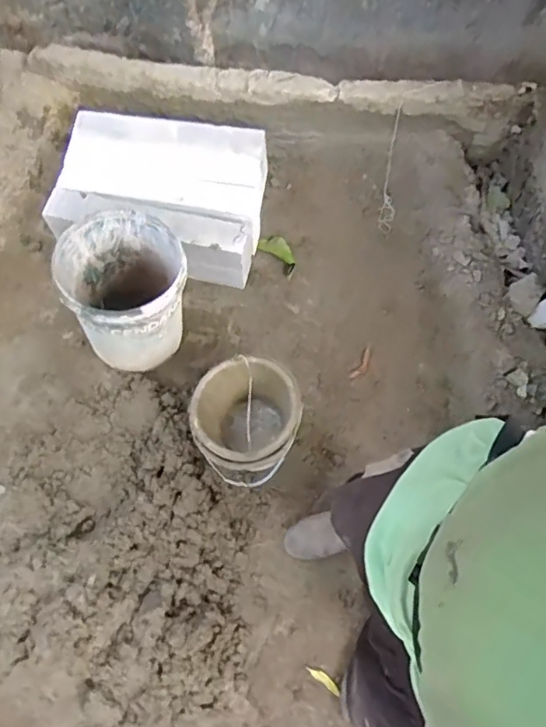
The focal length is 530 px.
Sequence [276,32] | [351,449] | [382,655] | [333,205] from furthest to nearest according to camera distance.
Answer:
1. [276,32]
2. [333,205]
3. [351,449]
4. [382,655]

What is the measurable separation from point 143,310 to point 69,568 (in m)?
0.61

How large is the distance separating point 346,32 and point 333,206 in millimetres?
821

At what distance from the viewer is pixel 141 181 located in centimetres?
146.0

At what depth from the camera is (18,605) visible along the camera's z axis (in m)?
1.16

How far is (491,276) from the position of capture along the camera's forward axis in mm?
1467

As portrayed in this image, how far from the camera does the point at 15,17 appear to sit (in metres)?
1.86

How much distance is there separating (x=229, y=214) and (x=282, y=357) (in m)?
0.42

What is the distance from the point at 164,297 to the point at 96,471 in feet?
1.60

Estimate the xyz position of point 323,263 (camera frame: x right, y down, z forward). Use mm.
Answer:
(166, -325, 1714)

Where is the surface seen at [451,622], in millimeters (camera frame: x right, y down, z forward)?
(119, 173, 352)

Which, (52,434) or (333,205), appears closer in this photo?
(52,434)

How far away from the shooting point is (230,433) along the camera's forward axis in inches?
53.73

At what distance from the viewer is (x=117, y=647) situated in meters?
1.12

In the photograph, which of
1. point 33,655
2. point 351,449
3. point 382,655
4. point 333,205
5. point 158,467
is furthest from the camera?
point 333,205

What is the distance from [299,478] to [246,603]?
0.31 meters

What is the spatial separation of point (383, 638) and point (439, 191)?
144.2 centimetres

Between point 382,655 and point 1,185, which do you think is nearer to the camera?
point 382,655

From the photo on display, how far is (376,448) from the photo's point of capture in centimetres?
144.5

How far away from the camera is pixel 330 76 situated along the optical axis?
2139mm

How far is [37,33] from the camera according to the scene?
1917 millimetres

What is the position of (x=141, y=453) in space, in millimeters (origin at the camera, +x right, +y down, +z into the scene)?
(-335, 230, 1347)

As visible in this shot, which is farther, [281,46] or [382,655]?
[281,46]
